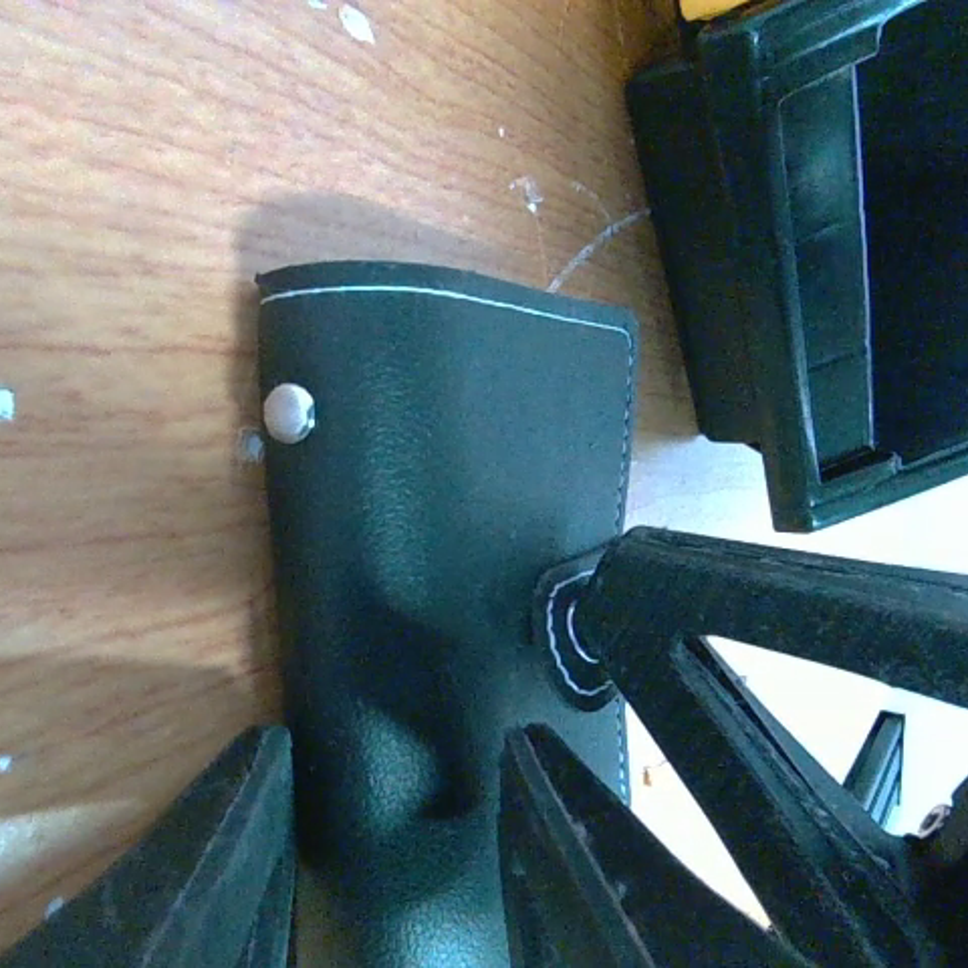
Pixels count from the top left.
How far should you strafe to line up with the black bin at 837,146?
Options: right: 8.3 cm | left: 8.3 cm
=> right: 8.3 cm
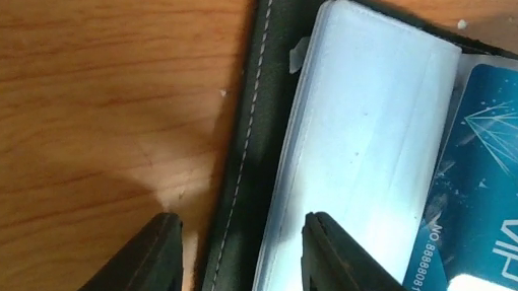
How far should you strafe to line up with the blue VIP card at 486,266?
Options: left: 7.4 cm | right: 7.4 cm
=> right: 7.4 cm
